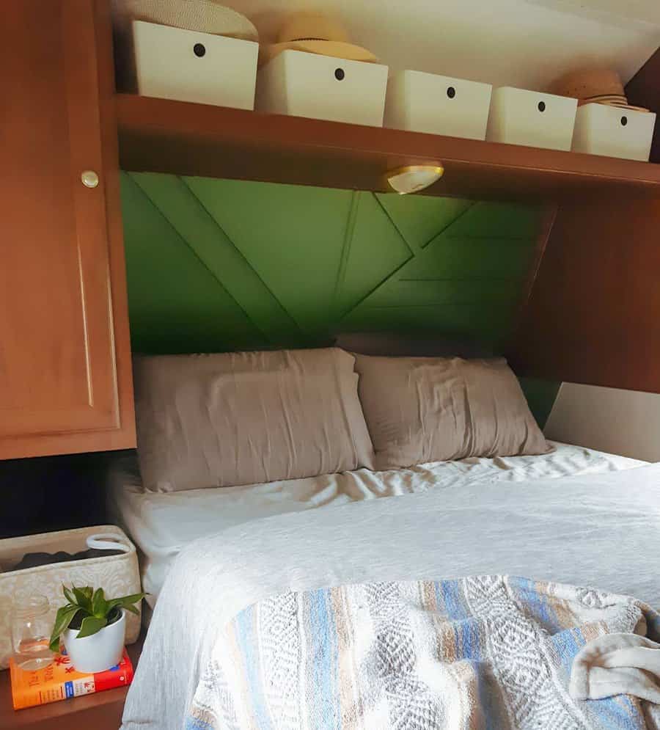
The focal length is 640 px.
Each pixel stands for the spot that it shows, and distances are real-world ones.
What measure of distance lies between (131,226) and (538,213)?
5.36ft

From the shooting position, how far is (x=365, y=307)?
8.46 feet

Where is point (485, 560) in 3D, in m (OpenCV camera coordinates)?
(0.31, 0.39, 1.26)

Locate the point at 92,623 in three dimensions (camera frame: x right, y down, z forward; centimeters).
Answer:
(-53, 57, 142)

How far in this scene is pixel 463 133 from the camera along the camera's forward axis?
2.01 m

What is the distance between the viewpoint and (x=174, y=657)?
1290 mm

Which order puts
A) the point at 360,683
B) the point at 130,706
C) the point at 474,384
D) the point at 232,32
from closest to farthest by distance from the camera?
the point at 360,683, the point at 130,706, the point at 232,32, the point at 474,384

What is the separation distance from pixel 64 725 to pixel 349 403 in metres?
1.22

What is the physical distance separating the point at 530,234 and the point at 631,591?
186 centimetres

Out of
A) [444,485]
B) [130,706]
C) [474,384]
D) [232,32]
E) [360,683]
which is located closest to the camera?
[360,683]

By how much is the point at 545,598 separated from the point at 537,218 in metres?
1.99

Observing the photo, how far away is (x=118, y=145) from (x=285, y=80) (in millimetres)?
487

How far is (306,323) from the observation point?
8.32 feet

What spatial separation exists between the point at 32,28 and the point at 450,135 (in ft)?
3.86

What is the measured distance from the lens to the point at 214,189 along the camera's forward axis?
2121 mm

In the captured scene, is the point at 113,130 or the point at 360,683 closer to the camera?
the point at 360,683

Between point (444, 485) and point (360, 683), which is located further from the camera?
point (444, 485)

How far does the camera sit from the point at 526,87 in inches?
90.4

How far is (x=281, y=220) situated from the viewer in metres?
2.26

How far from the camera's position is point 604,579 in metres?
1.19

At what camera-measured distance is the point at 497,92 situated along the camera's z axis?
2072mm

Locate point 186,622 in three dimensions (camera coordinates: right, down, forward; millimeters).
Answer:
(-281, 505, 1253)

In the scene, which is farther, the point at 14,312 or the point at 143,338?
the point at 143,338
